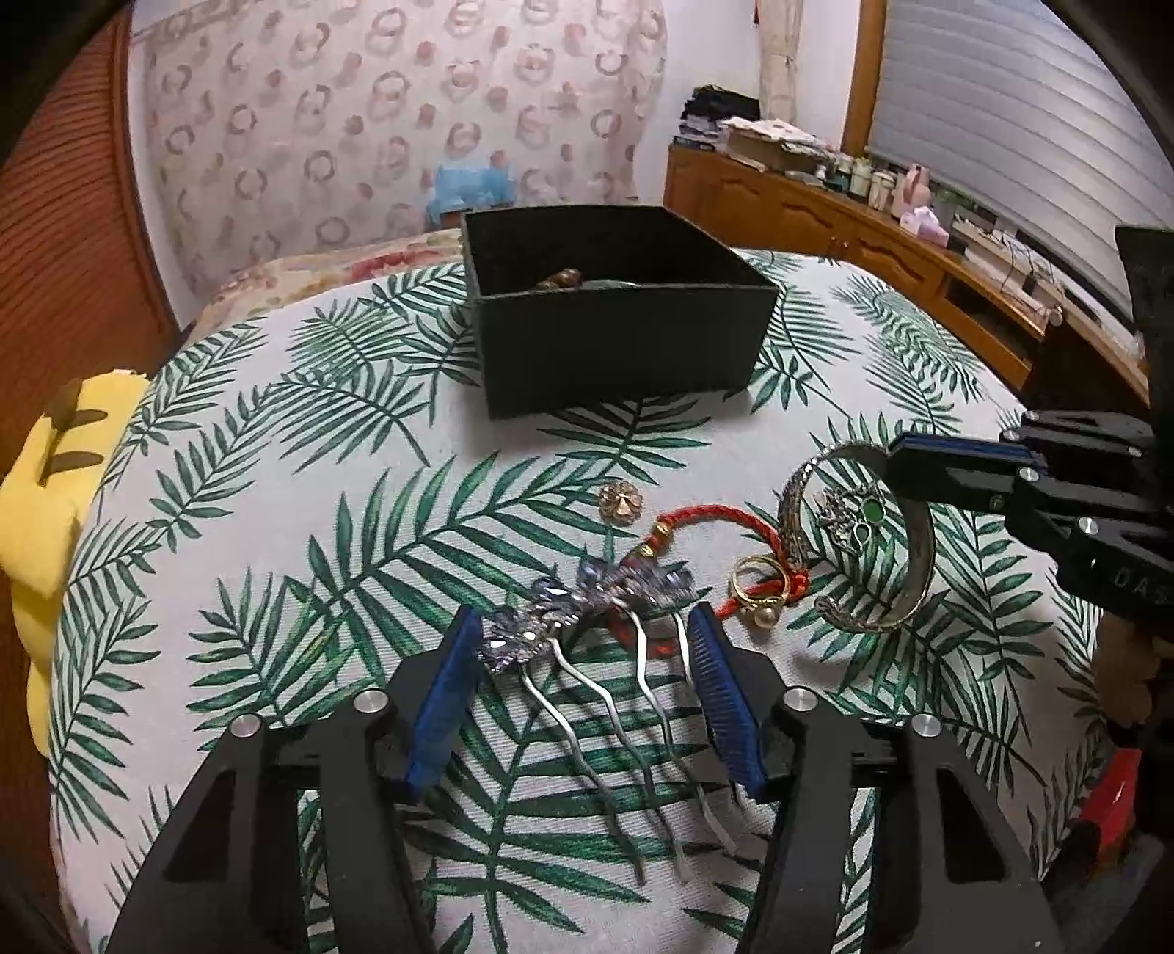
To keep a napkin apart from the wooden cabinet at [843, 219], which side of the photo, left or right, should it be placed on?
Left.
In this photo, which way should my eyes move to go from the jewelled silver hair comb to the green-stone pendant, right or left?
Right.
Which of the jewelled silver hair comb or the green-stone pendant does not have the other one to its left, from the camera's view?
The jewelled silver hair comb.
